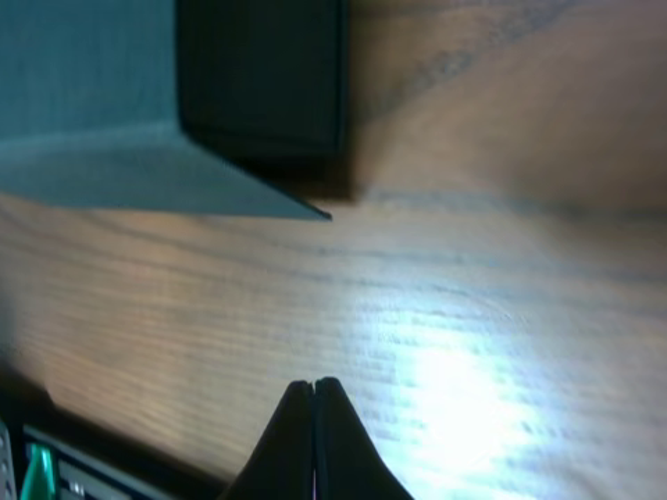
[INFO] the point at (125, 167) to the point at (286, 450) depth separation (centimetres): 7.2
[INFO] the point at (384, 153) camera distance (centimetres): 16.7
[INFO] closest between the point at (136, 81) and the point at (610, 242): point at (136, 81)
